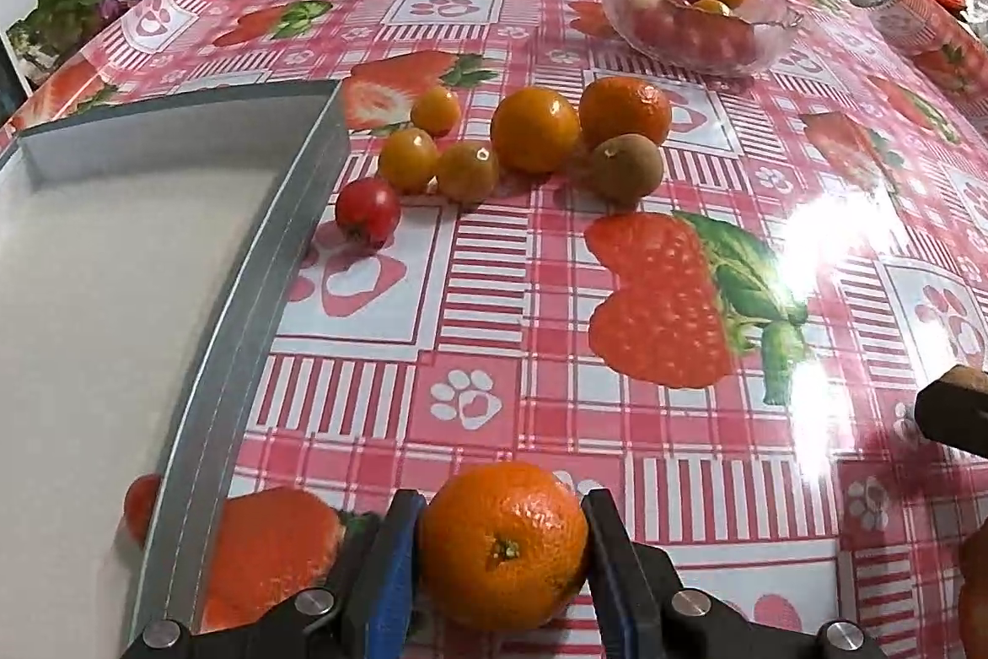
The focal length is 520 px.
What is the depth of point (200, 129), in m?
0.186
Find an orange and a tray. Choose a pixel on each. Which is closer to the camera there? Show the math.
Orange: pixel (505, 530), depth ≈ 9.6 cm
Tray: pixel (83, 339), depth ≈ 14.7 cm
Compare the depths: 9.6 < 14.7
Closer: orange
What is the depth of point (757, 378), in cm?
15.2
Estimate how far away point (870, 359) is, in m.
0.157
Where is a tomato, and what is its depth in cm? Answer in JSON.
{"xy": [369, 206], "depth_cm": 16.0}
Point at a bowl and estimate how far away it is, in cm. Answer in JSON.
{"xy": [739, 42], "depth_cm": 21.6}
